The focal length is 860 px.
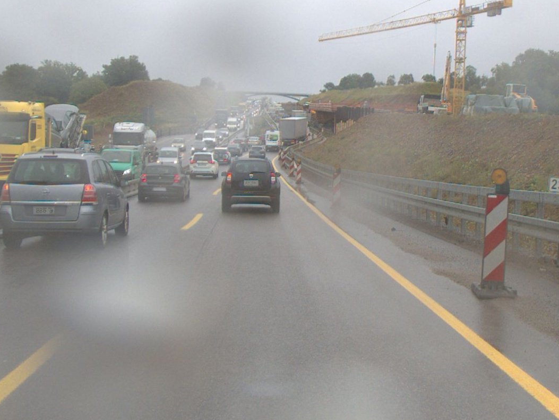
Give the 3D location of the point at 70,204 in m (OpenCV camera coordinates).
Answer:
(-3.38, -0.09, 13.92)

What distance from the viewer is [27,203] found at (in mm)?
13887

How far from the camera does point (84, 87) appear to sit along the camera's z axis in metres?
14.0

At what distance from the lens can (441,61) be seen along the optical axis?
34.4ft

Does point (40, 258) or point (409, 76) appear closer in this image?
point (409, 76)

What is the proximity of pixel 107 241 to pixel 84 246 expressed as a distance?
418 mm

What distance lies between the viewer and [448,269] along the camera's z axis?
12.9m

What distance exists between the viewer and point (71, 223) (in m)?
14.0

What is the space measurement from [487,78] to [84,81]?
6.73m

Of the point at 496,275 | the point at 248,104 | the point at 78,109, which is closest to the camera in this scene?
the point at 496,275

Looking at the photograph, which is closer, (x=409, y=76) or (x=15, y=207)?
(x=409, y=76)

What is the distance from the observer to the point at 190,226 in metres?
20.4

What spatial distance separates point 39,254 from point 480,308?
7.24 m

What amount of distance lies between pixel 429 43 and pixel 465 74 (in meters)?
0.57

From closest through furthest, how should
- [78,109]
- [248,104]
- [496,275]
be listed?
[496,275], [78,109], [248,104]

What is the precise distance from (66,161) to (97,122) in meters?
0.79

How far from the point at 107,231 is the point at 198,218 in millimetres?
8214

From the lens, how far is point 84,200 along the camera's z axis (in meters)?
14.0

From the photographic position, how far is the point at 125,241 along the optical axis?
14.2m

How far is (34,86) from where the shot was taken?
13.9 metres

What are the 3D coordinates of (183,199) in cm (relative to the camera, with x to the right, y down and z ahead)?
(-348, -38, 3102)

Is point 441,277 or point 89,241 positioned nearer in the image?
point 441,277

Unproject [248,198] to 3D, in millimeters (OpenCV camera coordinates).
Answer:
(-933, -338, 25468)
